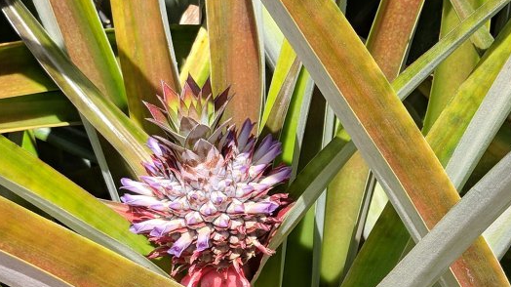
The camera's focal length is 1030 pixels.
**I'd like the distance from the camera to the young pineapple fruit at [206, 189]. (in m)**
0.503

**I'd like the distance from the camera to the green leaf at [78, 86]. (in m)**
0.590

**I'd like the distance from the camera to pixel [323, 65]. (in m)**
0.446

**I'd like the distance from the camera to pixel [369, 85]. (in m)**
0.451

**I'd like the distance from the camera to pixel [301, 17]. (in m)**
0.442

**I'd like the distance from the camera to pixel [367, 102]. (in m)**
0.453

